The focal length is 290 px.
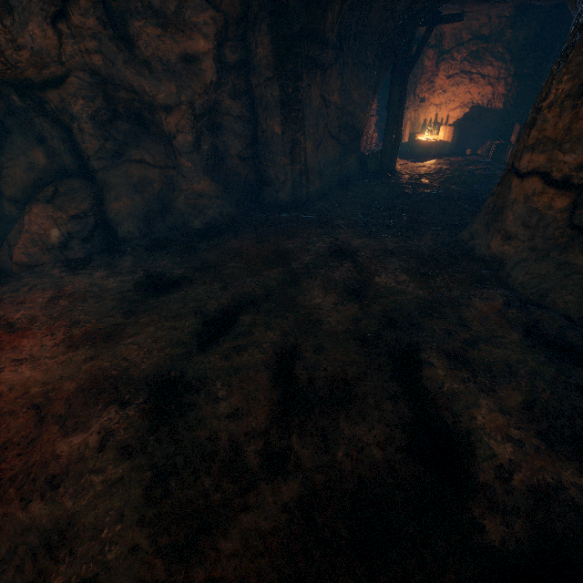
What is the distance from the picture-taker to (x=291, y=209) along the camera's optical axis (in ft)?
27.2

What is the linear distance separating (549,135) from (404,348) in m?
3.53

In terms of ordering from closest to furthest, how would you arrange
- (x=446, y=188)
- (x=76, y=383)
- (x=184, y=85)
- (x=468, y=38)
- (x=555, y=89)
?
(x=76, y=383) → (x=555, y=89) → (x=184, y=85) → (x=446, y=188) → (x=468, y=38)

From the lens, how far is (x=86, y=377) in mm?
3654

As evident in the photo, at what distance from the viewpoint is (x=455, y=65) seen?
1175cm

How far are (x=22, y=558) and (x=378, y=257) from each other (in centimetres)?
594

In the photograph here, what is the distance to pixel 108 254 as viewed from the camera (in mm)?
6590

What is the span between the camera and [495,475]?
8.48ft

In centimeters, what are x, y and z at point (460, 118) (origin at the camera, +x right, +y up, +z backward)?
(734, 750, -1266)

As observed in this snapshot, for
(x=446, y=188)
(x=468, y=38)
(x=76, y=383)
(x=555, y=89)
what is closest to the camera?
(x=76, y=383)

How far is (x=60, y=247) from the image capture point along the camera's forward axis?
6.20 m

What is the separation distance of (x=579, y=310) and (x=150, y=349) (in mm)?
6007

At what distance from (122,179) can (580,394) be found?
892 centimetres

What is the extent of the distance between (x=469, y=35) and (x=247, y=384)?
49.3 feet

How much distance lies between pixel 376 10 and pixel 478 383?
8973 millimetres

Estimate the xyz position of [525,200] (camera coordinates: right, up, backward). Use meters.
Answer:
(3.62, 1.41, -4.52)

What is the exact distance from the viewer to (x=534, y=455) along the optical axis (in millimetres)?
2729

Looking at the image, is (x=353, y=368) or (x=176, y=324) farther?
(x=176, y=324)

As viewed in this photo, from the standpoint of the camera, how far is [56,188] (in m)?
6.29

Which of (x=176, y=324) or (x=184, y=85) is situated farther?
(x=184, y=85)

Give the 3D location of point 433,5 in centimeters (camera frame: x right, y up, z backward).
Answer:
(369, 747, -760)

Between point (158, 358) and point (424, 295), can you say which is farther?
point (424, 295)

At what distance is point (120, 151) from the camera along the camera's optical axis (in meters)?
7.05
